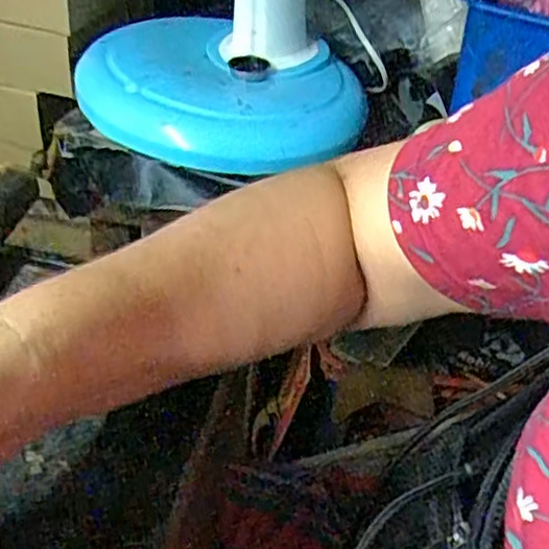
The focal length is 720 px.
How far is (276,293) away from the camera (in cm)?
30.4

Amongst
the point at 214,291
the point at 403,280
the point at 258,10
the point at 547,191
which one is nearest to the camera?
the point at 547,191

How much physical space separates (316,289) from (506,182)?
0.096 m

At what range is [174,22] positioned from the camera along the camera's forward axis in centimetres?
82.6

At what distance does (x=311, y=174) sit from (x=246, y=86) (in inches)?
14.69

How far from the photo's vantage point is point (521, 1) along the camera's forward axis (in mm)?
669

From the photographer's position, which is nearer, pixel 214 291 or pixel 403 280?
pixel 214 291

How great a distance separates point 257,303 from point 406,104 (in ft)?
1.855

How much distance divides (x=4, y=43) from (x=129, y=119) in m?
0.253

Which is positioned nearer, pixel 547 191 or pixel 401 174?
pixel 547 191

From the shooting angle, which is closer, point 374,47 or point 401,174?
point 401,174

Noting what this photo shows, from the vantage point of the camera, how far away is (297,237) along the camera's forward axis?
0.316m

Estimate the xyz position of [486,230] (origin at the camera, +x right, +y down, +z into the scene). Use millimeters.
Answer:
(85, -18, 279)

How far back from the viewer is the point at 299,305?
0.311m

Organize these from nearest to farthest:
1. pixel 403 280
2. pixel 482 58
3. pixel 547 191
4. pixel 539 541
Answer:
pixel 539 541, pixel 547 191, pixel 403 280, pixel 482 58

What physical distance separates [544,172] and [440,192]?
0.049m

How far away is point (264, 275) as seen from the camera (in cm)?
29.9

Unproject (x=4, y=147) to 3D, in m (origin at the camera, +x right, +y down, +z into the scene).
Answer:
(-0.329, -0.156, 0.913)

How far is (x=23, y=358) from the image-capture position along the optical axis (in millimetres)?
213

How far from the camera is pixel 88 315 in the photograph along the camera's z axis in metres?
0.235

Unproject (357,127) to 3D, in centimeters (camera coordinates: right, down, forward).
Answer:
(8.4, -14.8, 71.9)

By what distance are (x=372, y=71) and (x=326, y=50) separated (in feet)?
0.223

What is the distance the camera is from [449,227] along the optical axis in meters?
0.292
